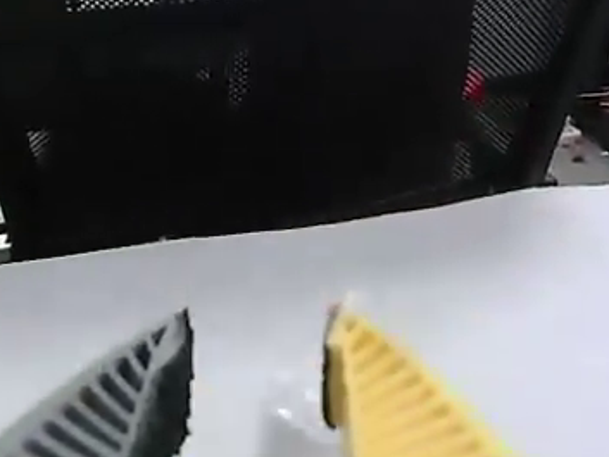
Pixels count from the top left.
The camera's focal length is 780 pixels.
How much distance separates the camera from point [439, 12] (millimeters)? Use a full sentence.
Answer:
The estimated depth of point [439, 12] from the camera is 444 millimeters.
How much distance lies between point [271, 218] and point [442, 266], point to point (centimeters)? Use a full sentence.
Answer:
Going straight from point [271, 218] to point [442, 266] covers 17.3 centimeters.
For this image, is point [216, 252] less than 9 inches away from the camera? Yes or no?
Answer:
no
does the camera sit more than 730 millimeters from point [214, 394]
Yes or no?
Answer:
no
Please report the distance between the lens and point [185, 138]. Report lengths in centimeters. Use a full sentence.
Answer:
Measured from the camera, point [185, 138] is 47.5 centimeters away.
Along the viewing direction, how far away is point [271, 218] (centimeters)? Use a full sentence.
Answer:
From the lens, point [271, 218] is about 52.5 centimeters away.
